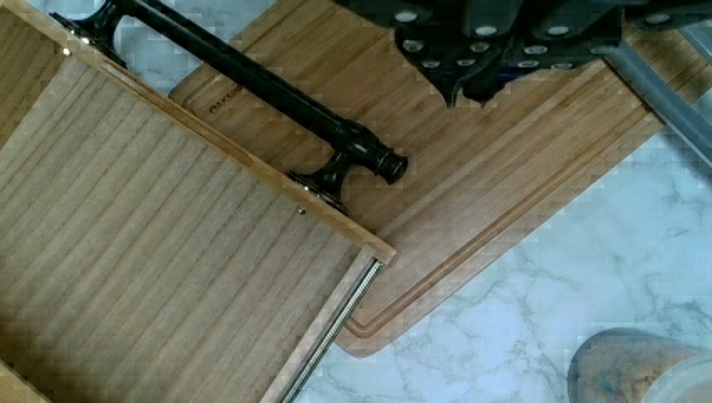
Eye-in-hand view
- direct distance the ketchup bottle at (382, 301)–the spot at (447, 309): not visible
